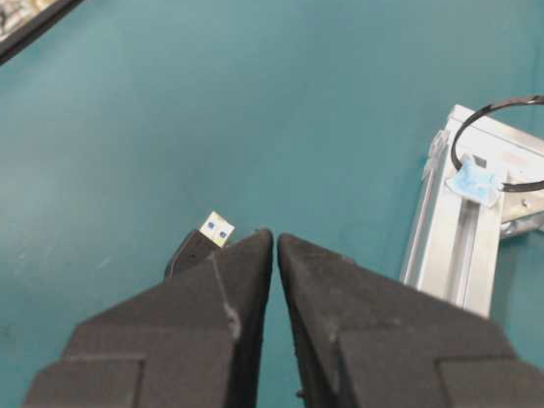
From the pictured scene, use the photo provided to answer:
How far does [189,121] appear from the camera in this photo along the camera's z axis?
297 mm

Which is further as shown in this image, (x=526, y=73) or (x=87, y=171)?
(x=526, y=73)

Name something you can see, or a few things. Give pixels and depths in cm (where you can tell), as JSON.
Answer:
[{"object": "thin dark ring", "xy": [520, 103]}, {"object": "plug", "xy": [203, 238], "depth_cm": 24.8}]

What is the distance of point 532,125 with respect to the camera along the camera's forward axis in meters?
0.35

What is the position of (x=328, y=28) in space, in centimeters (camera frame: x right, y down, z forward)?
(3.2, -10.0, 36.7)

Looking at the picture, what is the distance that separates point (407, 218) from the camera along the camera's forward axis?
0.29 meters

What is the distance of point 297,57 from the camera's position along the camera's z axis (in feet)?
1.13

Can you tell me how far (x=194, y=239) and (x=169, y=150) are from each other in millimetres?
55

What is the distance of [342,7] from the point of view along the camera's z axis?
0.38 meters

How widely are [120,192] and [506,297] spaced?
0.560 ft

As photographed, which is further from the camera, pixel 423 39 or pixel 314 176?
pixel 423 39

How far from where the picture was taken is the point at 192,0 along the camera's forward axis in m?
0.35

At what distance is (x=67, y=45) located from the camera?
0.31 metres

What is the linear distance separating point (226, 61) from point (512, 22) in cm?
20.5

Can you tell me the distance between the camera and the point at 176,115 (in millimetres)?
297

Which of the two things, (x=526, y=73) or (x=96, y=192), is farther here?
(x=526, y=73)

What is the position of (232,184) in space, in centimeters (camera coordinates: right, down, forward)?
(-1.7, -0.9, 28.0)

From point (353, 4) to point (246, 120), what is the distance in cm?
13.0
